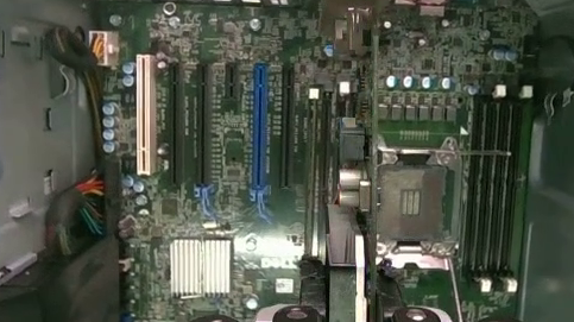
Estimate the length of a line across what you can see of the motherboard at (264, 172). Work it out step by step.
Physical size ≈ 30.6 cm
Edges: (121, 176), (525, 166)
Apparent size = √((525 − 121)² + (176 − 166)²) = 404 px
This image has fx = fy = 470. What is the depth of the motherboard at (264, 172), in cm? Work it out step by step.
Depth = focal length × physical size / apparent size = 470 × 30.6 / 404 = 35.6 cm
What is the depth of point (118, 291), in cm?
33.3
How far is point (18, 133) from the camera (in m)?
0.256
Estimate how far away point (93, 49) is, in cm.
30.7
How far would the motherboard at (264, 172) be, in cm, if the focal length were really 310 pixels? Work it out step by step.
Depth = focal length × physical size / apparent size = 310 × 30.6 / 404 = 23.5 cm
